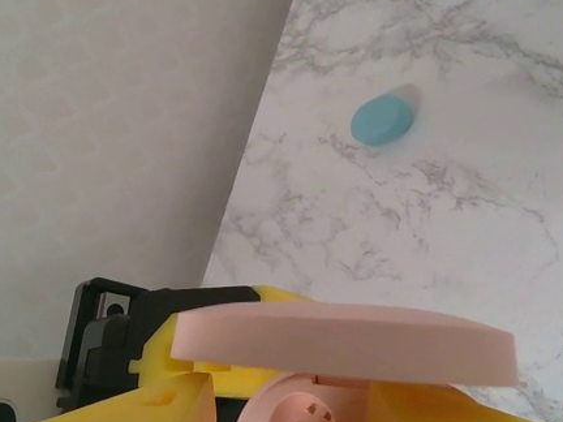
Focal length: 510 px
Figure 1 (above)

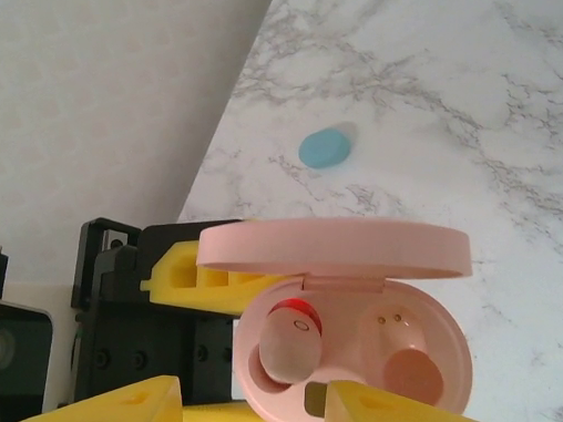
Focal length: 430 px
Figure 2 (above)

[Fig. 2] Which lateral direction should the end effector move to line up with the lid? right
